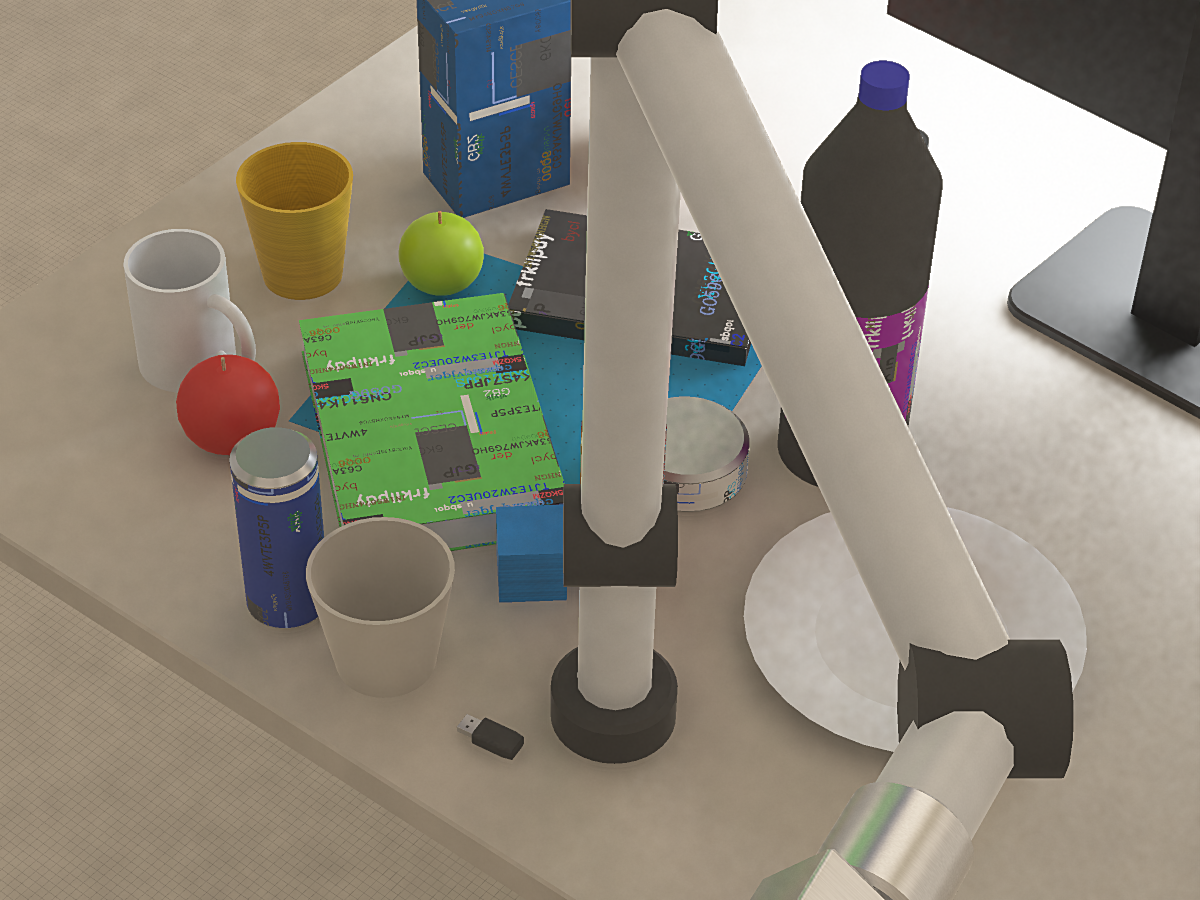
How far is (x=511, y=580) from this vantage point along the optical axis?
5.121 feet

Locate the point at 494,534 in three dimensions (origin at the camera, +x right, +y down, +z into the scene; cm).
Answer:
(-7.0, 5.6, 160.8)

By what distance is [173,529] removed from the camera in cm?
161.7

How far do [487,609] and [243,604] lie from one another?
6.19 inches

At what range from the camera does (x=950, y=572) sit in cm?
101.6

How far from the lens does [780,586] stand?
1.572m

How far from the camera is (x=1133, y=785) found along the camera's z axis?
1475 mm

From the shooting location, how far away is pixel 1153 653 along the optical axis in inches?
61.15

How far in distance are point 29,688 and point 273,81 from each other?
1.069m

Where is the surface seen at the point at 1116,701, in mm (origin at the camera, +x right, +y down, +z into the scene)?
(323, 157, 1523)

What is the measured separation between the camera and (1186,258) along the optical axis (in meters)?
1.717

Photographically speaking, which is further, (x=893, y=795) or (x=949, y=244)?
(x=949, y=244)

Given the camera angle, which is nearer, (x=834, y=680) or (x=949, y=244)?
(x=834, y=680)

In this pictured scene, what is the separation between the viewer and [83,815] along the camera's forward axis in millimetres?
2342

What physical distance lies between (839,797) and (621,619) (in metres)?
0.180

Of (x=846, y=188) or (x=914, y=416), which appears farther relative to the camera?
(x=914, y=416)

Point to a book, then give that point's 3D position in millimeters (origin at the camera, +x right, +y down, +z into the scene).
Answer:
[430,416], at (-115, -23, 1657)

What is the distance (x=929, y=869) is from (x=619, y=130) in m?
0.380
